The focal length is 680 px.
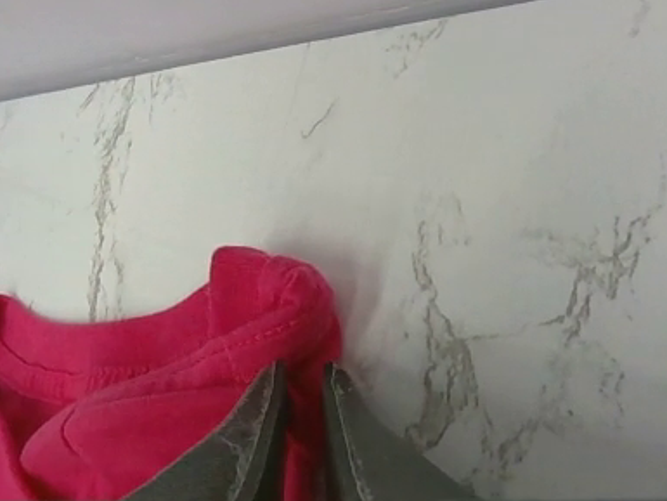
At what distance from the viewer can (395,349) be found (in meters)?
0.147

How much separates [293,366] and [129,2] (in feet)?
0.437

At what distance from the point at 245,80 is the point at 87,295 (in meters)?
0.098

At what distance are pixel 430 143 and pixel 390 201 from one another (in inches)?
0.64

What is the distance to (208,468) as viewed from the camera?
8.7cm

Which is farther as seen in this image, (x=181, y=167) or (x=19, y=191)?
(x=19, y=191)

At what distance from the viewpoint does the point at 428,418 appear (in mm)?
136

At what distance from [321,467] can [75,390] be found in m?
0.114

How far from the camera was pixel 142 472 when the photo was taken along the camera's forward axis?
181mm

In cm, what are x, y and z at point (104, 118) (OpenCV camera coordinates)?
(-9.4, -5.4, 27.7)

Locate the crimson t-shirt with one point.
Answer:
(75, 394)

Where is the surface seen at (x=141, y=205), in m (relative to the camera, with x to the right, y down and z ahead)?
(-0.067, -0.016, 0.237)

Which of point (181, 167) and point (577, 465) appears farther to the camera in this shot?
point (181, 167)

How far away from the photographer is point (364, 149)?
17.2 centimetres

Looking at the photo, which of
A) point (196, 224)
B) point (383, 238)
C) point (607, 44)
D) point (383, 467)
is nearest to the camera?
point (383, 467)

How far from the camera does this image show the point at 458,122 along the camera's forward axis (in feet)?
0.507

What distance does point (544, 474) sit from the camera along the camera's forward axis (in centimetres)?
11.8

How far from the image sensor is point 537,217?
134 millimetres
